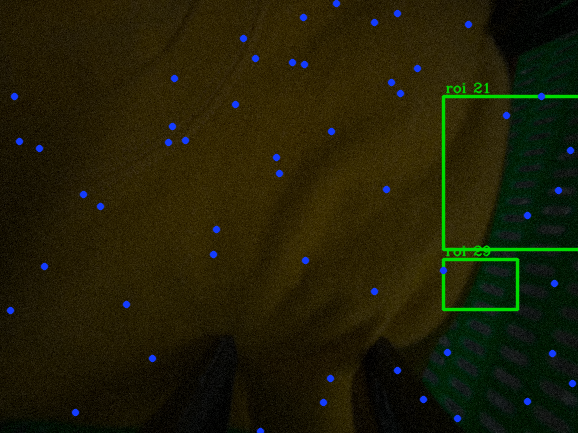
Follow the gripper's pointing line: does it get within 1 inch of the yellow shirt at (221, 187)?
no

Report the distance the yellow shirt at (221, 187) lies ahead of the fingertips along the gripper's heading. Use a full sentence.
Measured along the approach axis, the fingertips are short of the yellow shirt at (221, 187) by 0.9 inches.

